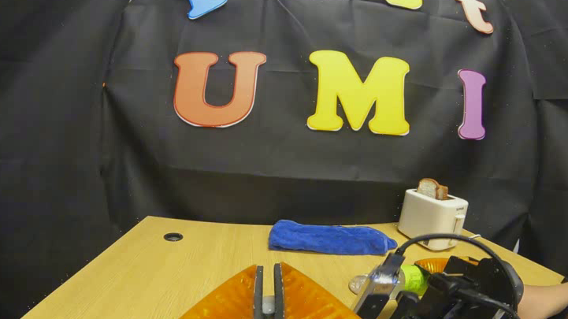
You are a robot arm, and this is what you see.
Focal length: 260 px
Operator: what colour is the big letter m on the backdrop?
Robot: the letter m is yellow.
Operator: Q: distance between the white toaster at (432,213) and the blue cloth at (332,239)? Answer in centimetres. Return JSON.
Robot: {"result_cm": 28.4}
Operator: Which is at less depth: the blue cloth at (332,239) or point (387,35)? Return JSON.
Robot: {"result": "blue cloth at (332,239)"}
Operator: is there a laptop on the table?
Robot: no, there isn't
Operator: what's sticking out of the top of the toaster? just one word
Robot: bread
